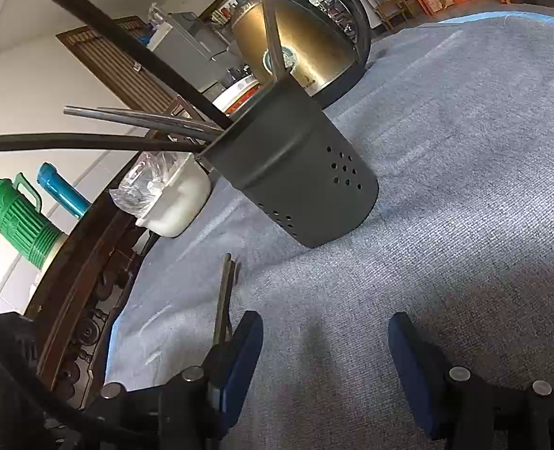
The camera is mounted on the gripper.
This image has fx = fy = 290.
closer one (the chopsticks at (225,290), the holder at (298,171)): The holder
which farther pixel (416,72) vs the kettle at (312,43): The kettle at (312,43)
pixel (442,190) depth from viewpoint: 14.4 cm
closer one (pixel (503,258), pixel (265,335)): Pixel (503,258)
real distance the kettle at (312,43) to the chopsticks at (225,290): 34.6 cm
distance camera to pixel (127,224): 70.2 cm
